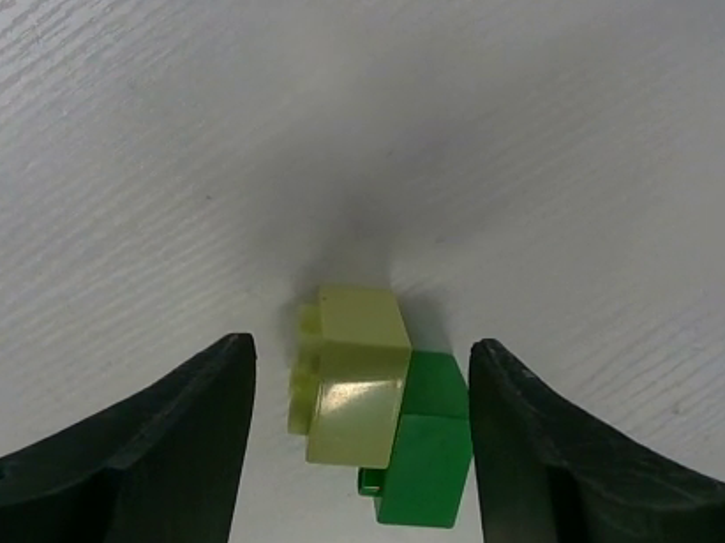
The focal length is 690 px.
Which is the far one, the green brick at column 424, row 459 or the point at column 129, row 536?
The green brick at column 424, row 459, it's more distant.
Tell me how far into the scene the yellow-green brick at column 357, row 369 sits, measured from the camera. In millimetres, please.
Somewhere near 147 millimetres.
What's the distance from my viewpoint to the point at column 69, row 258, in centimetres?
About 16 centimetres.
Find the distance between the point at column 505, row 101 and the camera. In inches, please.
About 6 inches from the camera.
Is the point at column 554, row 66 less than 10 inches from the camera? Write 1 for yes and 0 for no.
1
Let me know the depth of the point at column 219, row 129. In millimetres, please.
It's roughly 155 millimetres from the lens.
